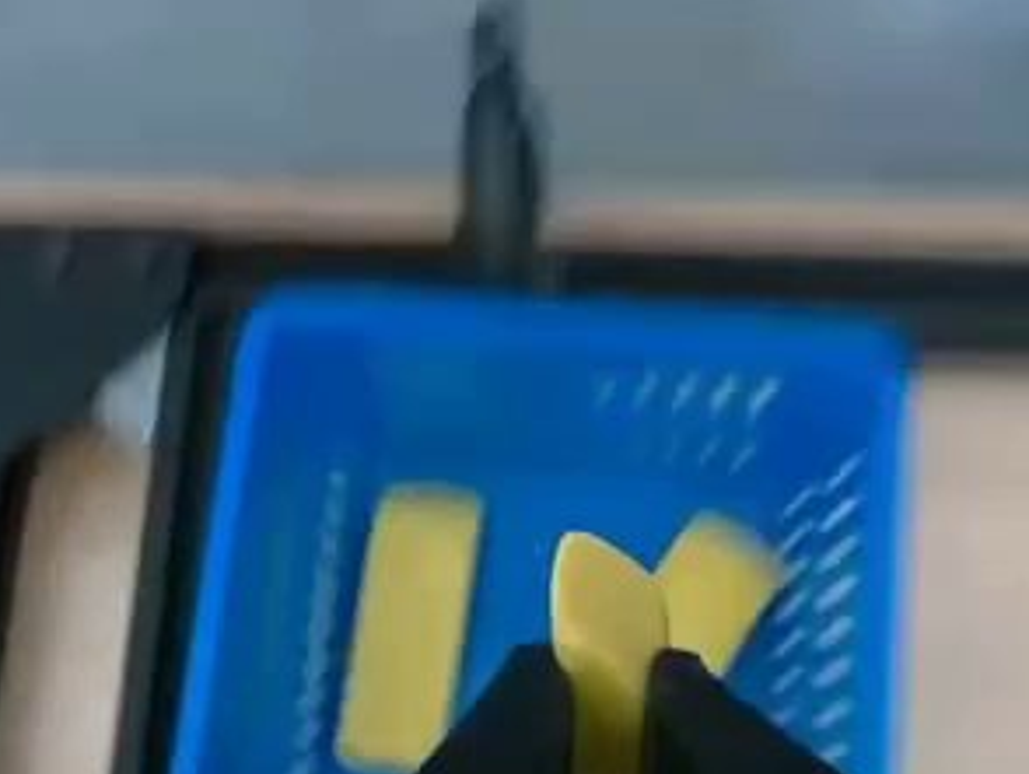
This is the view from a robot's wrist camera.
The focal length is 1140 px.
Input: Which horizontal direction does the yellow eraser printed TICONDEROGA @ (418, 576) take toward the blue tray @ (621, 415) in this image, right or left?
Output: right
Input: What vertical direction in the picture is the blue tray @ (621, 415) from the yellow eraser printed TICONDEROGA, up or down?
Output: up
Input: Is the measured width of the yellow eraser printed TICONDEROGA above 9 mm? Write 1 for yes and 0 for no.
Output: 1
